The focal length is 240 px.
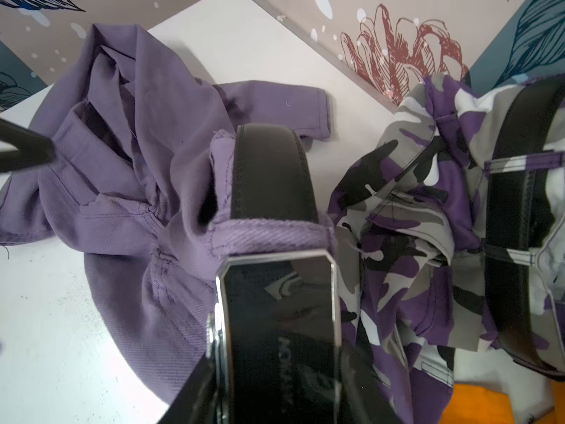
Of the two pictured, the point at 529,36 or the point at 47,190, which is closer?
the point at 529,36

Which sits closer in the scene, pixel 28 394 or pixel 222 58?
pixel 28 394

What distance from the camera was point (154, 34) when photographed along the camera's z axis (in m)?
0.473

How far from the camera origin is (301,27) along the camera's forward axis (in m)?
0.508

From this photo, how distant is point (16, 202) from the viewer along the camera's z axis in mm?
328

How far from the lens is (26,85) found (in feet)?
1.495

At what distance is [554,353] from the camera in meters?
0.226

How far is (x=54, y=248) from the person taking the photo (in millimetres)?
332

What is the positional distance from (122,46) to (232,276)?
481mm

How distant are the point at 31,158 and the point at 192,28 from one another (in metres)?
0.478

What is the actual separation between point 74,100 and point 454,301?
56.4 cm

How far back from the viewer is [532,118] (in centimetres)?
21.6

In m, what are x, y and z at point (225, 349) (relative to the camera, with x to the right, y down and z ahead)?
(-0.017, 0.037, 0.069)

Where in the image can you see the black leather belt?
(271,172)

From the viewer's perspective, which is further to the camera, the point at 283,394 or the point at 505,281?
the point at 505,281

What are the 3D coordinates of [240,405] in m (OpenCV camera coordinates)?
(-0.012, 0.052, 0.069)

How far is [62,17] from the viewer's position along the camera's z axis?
1.404 ft

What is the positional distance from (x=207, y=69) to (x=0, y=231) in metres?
0.392
